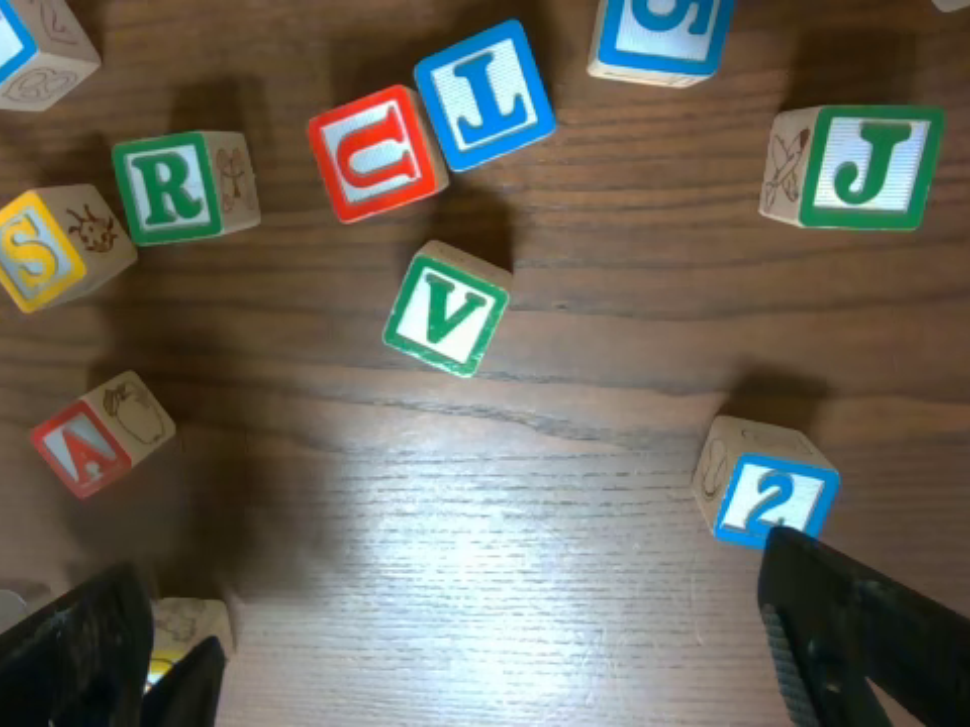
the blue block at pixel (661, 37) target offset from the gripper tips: 0.056 metres right, 0.077 metres up, 0.109 metres forward.
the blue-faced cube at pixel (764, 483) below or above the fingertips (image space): Above.
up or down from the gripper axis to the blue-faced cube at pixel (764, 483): Down.
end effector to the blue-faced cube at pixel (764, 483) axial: 0.090 metres.
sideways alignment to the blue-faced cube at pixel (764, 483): 0.098 metres right.
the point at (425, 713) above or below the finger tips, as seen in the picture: Below.
